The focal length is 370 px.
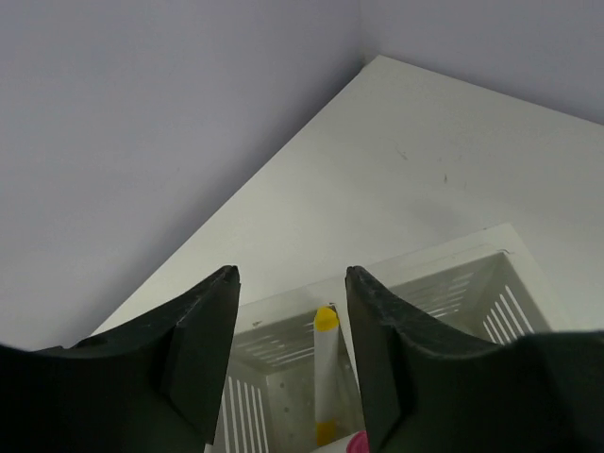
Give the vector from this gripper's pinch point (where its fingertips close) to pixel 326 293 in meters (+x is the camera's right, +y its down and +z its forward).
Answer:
(0.017, 0.017, 0.051)

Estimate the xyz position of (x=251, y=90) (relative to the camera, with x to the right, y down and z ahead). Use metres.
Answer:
(-0.058, -0.154, 0.400)

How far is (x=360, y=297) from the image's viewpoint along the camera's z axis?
4.37 inches

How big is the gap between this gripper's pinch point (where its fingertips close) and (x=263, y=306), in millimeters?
64

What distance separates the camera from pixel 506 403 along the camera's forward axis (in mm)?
39

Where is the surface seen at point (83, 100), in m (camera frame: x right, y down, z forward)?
(-0.172, -0.102, 0.284)

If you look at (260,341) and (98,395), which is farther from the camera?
(260,341)

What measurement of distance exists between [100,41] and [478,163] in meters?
0.353

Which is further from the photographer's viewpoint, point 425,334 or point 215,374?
point 215,374

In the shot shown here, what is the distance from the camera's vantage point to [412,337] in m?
0.075

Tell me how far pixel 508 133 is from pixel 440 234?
0.477ft

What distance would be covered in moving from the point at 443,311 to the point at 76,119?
0.308m

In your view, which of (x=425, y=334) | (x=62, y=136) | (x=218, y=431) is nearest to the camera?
(x=425, y=334)

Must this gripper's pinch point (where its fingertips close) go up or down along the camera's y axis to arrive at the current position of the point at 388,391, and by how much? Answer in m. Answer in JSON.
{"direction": "down", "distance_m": 0.018}

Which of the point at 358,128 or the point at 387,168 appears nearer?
the point at 387,168

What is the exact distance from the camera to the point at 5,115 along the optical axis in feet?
0.831

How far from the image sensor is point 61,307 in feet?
1.159

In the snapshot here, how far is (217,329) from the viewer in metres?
0.118

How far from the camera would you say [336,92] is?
512 mm

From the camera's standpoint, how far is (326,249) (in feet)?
1.180

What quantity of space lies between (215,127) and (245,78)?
0.061 meters

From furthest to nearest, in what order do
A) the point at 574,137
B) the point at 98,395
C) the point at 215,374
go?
the point at 574,137 → the point at 215,374 → the point at 98,395

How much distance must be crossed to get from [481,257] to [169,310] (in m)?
0.158

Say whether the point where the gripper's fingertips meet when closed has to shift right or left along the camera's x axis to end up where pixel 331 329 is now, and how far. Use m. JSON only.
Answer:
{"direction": "right", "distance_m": 0.020}

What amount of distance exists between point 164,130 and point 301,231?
16.3 cm

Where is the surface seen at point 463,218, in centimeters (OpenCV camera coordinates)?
(15.0, -1.3, 34.6)

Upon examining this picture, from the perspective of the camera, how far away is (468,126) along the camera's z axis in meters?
0.402
